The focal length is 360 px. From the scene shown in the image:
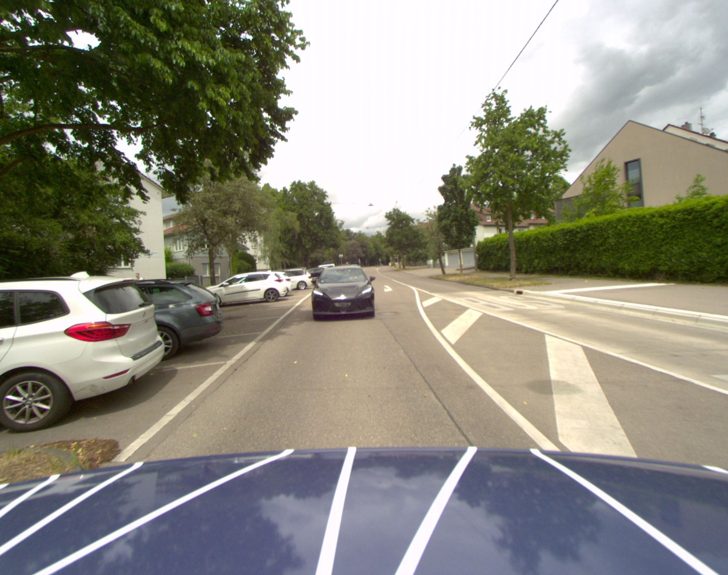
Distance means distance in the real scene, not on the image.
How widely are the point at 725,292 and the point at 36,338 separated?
16.1 meters

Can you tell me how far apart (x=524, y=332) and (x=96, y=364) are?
755cm

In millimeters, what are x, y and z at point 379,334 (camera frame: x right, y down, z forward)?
(357, 1075, 8273)

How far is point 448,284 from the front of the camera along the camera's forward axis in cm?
2285

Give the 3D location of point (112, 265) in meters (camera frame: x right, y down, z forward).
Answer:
(-13.62, -1.21, 18.84)

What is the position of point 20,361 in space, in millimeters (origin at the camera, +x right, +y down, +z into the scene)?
(-3488, 745, 3549)

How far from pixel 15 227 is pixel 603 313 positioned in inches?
803

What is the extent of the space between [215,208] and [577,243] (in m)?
19.9

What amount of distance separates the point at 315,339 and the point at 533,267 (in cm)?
2005

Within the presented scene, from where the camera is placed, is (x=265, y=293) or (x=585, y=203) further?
(x=585, y=203)

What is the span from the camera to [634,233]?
15.0 metres

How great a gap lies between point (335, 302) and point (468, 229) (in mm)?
19278

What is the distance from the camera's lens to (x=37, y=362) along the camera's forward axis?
3.60 m

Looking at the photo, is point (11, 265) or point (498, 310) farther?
point (11, 265)

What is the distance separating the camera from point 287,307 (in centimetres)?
1478

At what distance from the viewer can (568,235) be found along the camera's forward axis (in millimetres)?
19641

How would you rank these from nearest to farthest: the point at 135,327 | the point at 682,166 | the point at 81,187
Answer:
the point at 135,327 < the point at 81,187 < the point at 682,166

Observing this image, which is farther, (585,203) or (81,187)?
(585,203)

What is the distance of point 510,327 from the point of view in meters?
8.51

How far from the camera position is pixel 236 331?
984cm

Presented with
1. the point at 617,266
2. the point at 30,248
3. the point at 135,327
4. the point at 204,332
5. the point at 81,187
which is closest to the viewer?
the point at 135,327

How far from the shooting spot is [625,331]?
7.72 m

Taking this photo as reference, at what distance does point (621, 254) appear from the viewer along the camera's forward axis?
52.9 ft
